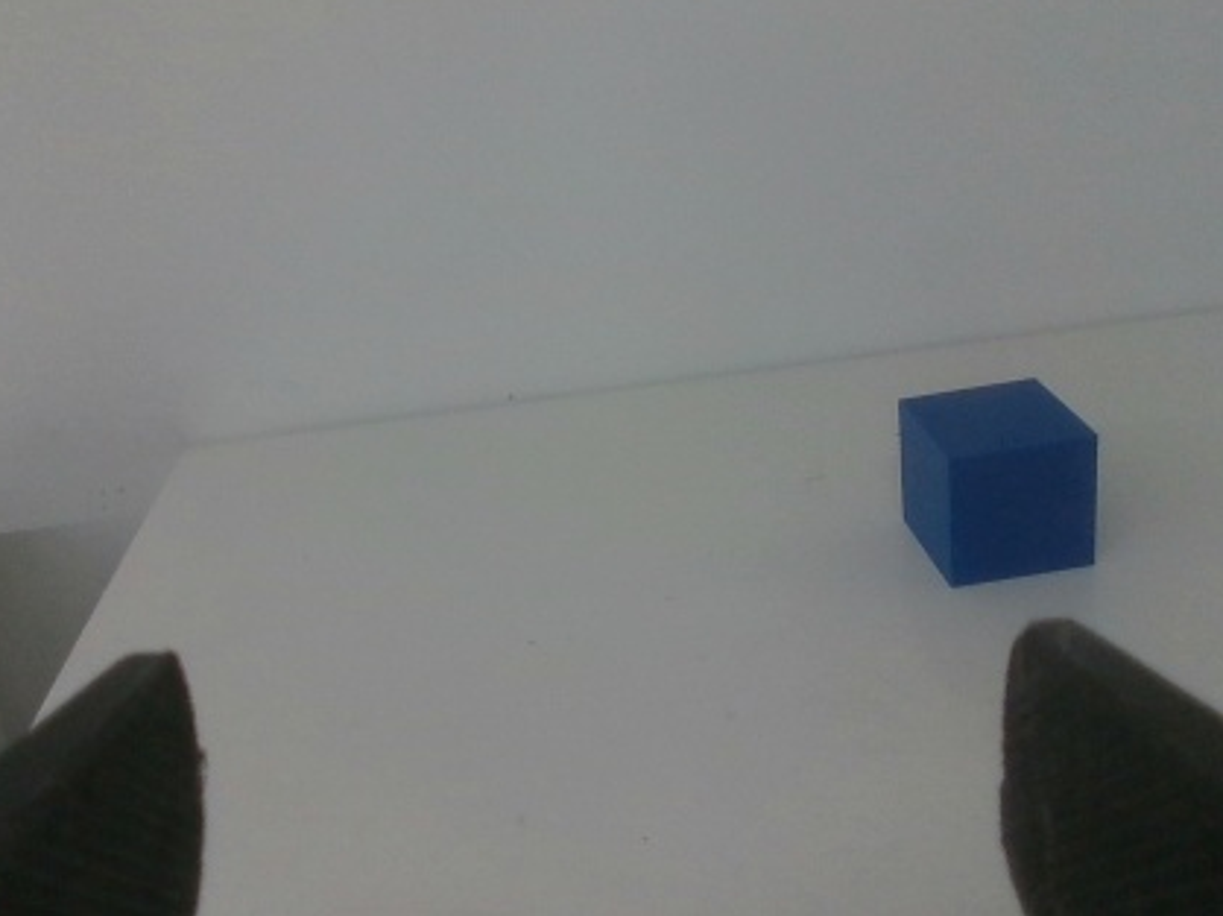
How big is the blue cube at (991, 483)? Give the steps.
True size ≈ 6.5 cm
Edge pixels: (903, 497), (1094, 467)
Size in pixels = √((1094 − 903)² + (497 − 467)²) = 193 px
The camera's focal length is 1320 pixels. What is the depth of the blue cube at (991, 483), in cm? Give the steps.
Depth = focal length × true size / size in pixels = 1320 × 6.5 / 193 = 44.5 cm
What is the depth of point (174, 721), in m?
0.113
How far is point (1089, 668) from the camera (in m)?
0.103
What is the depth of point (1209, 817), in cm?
8.4
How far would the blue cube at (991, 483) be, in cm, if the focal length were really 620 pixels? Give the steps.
Depth = focal length × true size / size in pixels = 620 × 6.5 / 193 = 20.9 cm
